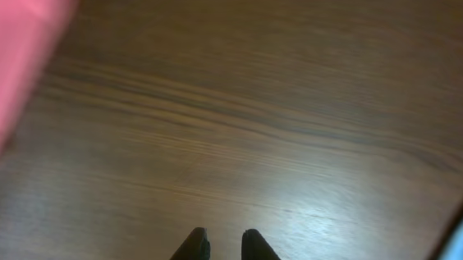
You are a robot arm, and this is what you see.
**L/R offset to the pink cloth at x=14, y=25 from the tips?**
16.9 centimeters to the left

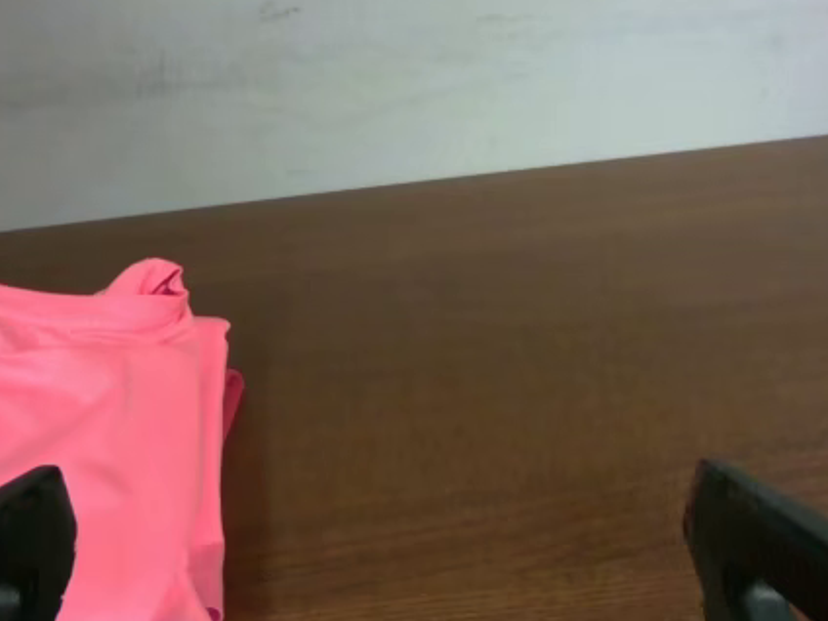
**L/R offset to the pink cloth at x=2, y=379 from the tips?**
17.2 centimeters to the left

